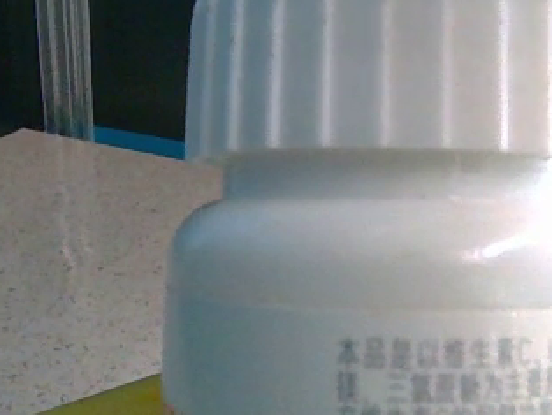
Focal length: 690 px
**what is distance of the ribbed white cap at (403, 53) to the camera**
That's 1.8 inches.

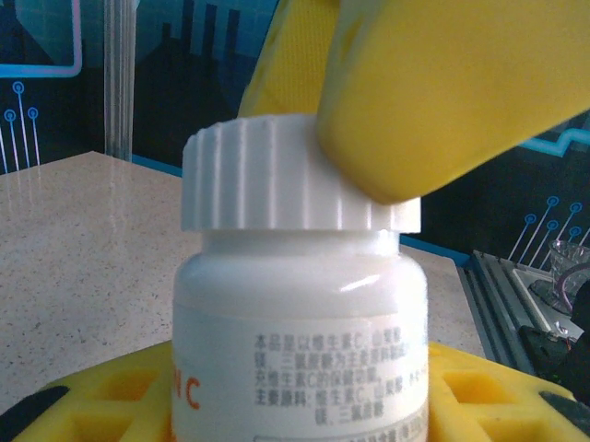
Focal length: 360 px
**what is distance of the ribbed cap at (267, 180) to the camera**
That's 2.1 inches.

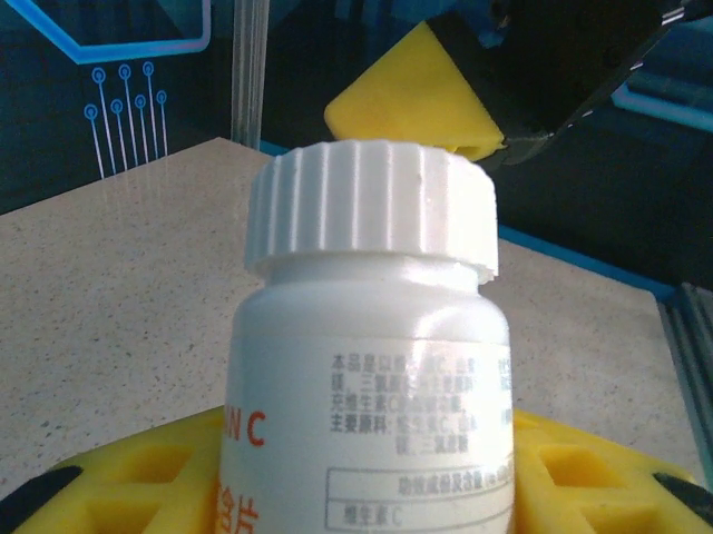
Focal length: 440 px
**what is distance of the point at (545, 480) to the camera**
That's 2.4 inches.

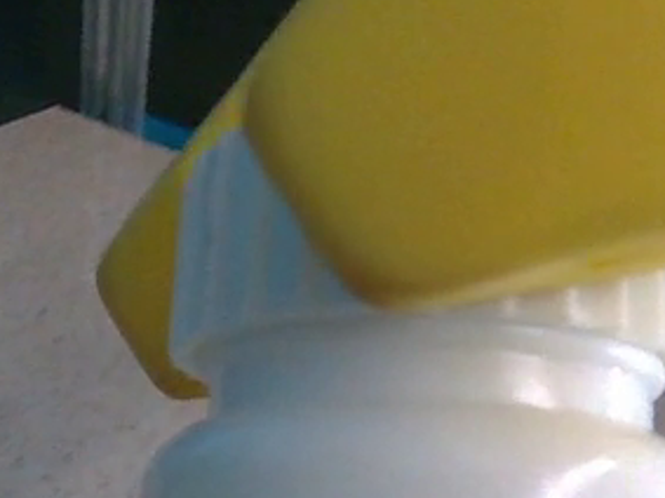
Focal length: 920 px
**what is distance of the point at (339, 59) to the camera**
That's 1.9 inches.

